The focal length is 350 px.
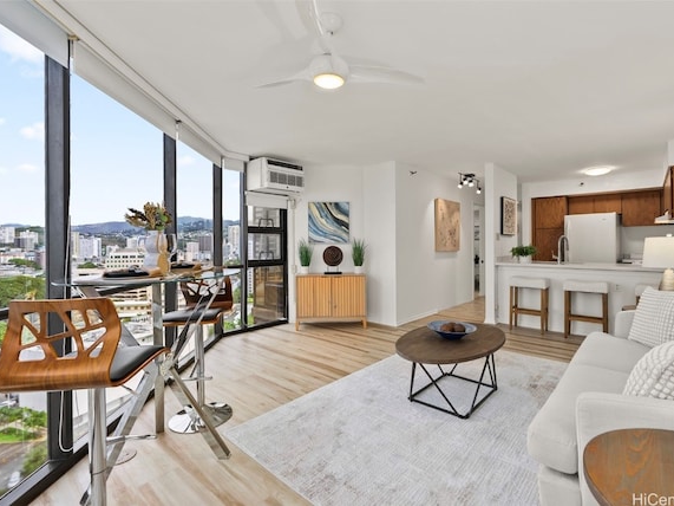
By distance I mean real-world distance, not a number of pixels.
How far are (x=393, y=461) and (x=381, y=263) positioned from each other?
3377 mm

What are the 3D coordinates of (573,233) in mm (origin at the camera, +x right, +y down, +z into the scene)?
(4156, -343, 5960)

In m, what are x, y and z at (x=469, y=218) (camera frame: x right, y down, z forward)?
(2.71, -0.71, 7.03)

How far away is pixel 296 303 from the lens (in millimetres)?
4916

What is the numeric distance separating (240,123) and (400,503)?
3302mm

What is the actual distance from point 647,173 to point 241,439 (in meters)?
6.79

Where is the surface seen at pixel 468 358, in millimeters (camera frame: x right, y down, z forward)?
(854, 686, 2232)

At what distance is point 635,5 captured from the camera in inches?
66.6

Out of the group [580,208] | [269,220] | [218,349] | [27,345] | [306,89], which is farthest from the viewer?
[580,208]

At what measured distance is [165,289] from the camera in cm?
339

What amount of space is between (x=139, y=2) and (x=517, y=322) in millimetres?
5301

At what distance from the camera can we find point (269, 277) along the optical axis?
204 inches

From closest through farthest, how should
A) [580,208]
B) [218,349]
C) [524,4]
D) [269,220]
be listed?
[524,4] → [218,349] → [269,220] → [580,208]

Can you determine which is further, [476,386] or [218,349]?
[218,349]

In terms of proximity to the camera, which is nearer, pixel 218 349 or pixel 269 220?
pixel 218 349

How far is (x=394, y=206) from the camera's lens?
16.3 feet

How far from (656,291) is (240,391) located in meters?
3.36

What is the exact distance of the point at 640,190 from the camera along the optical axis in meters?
5.55

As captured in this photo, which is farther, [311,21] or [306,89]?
[306,89]

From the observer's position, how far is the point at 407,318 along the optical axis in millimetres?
5223

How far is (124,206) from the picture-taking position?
280 centimetres

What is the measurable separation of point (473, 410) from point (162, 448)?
2.04 meters

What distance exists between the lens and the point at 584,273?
437 centimetres
